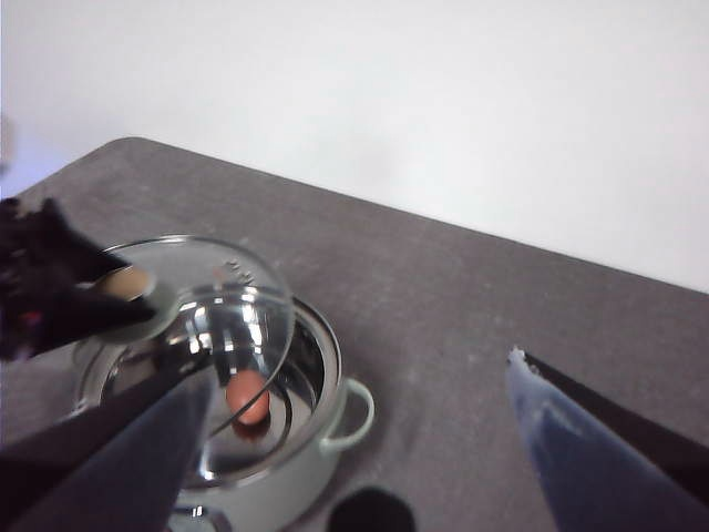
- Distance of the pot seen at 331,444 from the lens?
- 43.6 cm.
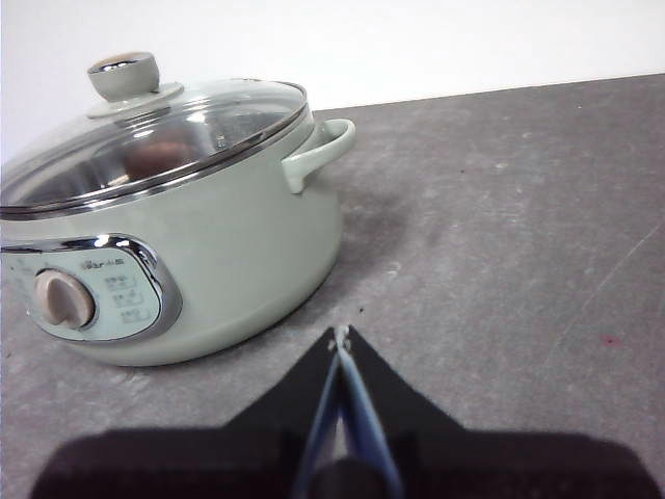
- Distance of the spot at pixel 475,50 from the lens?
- 71.8 cm.
